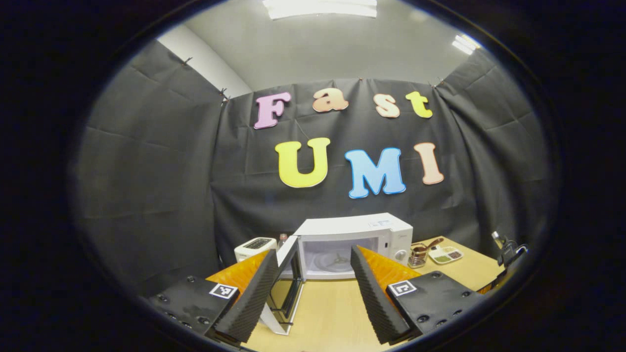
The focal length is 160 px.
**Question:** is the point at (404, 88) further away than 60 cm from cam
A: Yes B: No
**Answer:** A

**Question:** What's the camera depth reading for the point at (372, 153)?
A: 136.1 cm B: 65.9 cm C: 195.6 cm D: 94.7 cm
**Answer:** D

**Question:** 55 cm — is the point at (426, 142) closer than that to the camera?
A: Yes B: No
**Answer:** B

